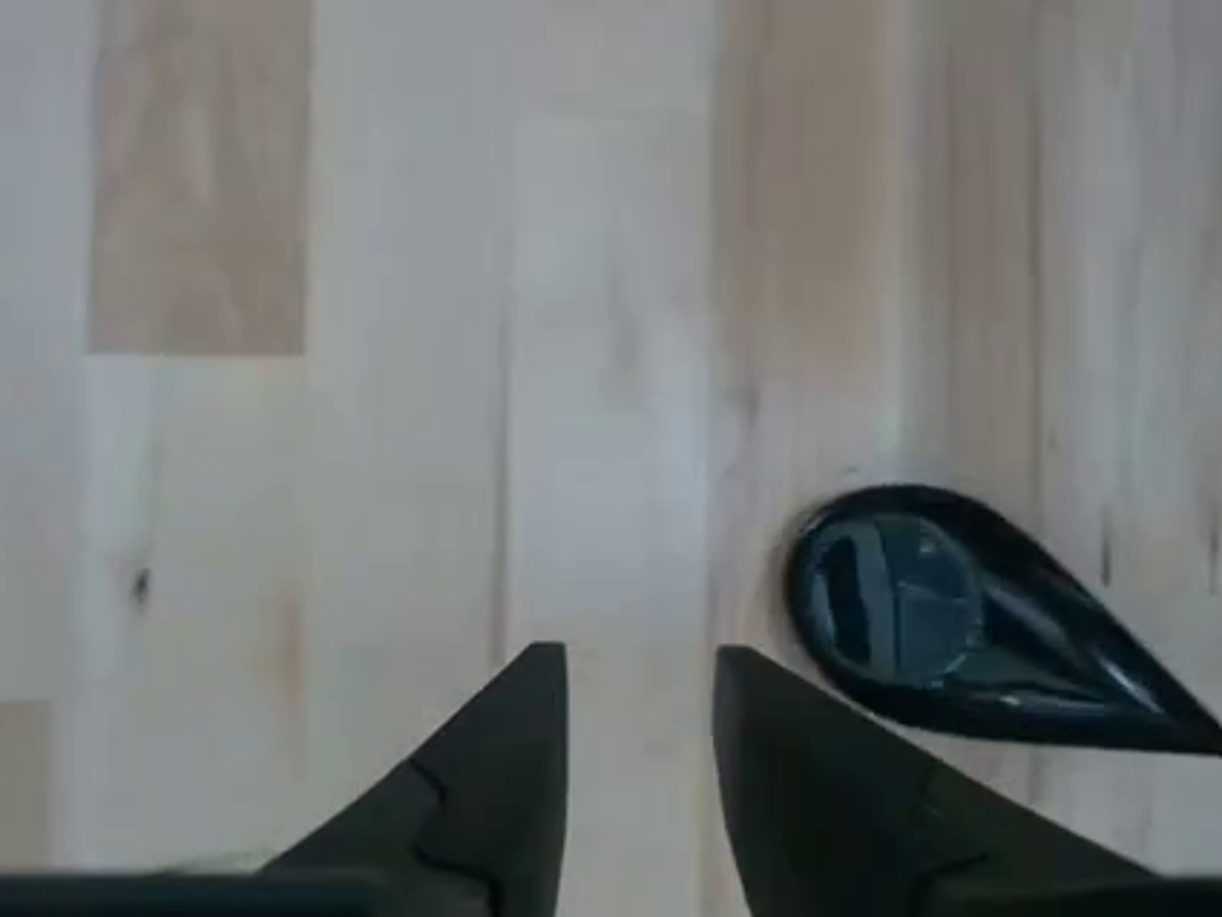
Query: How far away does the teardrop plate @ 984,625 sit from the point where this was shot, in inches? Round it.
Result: 8
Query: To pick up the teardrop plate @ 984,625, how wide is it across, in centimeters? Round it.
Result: 4
